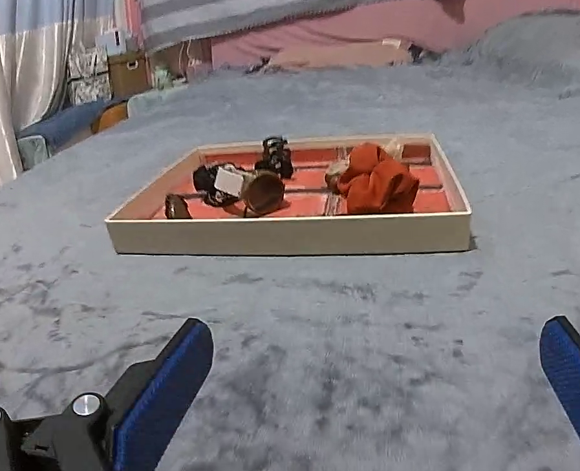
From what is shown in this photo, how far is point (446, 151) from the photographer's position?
526 mm

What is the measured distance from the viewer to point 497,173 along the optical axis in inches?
16.88

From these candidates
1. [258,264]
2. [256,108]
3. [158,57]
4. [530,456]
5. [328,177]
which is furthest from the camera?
[158,57]

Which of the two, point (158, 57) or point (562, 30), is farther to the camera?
point (158, 57)

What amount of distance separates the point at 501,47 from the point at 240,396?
1.567 m

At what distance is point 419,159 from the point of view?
1.619 feet

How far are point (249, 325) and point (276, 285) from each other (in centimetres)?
4.7

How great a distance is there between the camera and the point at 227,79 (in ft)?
4.931

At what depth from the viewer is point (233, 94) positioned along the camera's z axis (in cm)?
119.6

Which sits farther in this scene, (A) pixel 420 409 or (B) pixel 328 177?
(B) pixel 328 177

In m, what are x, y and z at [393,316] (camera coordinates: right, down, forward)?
(0.065, 0.053, 0.247)

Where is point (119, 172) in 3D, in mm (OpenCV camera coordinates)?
(-295, -101, 637)

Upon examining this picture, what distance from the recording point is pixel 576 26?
1.160m

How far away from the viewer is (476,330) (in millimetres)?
220

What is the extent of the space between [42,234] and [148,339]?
306 mm

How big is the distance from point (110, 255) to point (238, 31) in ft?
6.110

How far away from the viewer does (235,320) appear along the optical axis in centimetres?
26.2

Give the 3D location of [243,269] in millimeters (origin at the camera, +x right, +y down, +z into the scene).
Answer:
(-38, 27, 319)

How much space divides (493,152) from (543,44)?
95.1 centimetres

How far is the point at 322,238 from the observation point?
1.034 feet

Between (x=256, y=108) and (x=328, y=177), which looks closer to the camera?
(x=328, y=177)

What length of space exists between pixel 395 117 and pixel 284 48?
138.2 cm

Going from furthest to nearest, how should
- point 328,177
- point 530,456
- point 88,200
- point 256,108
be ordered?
point 256,108 → point 88,200 → point 328,177 → point 530,456
